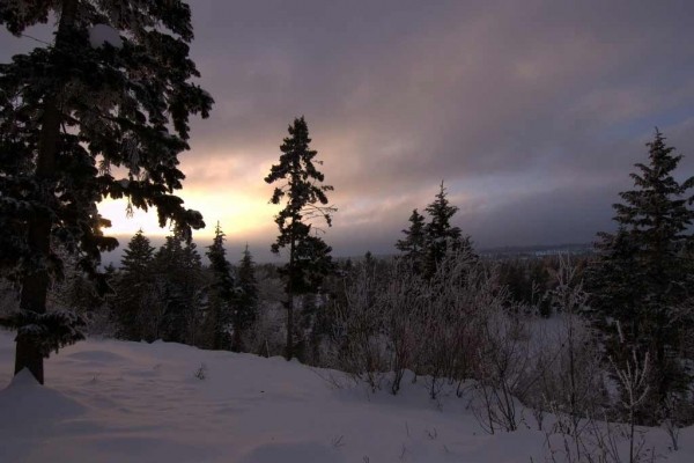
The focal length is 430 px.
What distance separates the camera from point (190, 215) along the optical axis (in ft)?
22.1

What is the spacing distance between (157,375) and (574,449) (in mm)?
7921

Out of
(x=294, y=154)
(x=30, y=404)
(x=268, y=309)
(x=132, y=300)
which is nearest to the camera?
(x=30, y=404)

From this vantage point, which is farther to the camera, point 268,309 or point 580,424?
point 268,309

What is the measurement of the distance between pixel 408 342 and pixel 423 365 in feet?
2.55

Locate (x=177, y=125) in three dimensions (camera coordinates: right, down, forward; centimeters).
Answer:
(-294, -184, 744)

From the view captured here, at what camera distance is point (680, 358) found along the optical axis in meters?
17.6

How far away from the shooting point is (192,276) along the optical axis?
3628 centimetres

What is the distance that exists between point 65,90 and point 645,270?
21.0 m

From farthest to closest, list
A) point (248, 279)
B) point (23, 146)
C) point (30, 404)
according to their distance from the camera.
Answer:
point (248, 279)
point (23, 146)
point (30, 404)

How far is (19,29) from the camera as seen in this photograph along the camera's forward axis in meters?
6.67

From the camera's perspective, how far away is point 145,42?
713cm

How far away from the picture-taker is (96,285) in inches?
296

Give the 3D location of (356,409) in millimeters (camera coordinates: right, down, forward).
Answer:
(150, 2702, 6527)

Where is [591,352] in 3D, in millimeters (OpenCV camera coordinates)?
(4085, 2018, 7160)

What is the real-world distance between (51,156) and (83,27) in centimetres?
197

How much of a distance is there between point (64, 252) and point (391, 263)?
6.67 metres

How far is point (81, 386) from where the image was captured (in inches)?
275

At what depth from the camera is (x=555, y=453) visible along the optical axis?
13.4 ft

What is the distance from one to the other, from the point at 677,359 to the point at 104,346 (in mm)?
22133

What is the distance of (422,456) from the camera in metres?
4.51

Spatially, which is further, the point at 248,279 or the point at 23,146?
the point at 248,279

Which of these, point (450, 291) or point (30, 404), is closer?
point (30, 404)
